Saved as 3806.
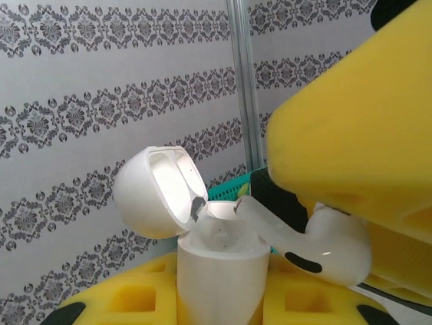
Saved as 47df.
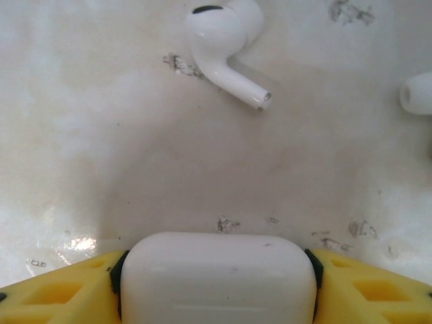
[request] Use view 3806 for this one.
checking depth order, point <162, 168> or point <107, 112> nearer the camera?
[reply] The nearer one is point <162, 168>.
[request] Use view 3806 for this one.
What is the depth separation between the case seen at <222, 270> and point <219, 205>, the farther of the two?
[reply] 3.2 centimeters, approximately.
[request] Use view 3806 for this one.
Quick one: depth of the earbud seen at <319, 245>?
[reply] Somewhere near 6.3 centimeters.
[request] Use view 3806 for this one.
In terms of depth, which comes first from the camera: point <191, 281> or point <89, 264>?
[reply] That's point <191, 281>.
